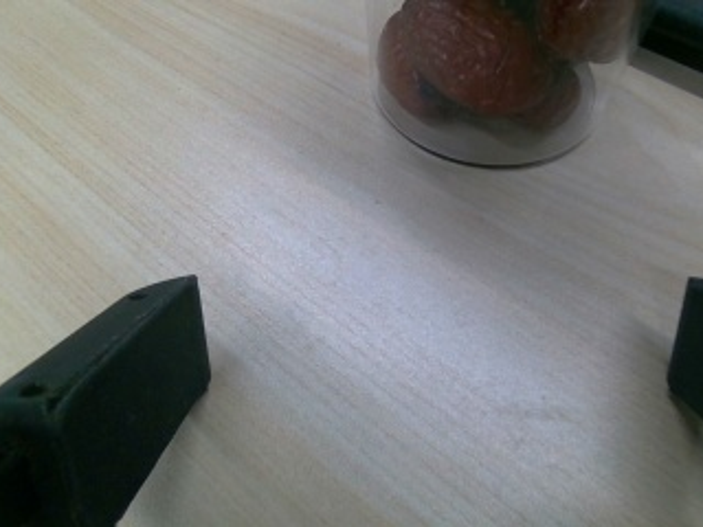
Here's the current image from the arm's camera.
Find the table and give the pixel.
(148, 165)
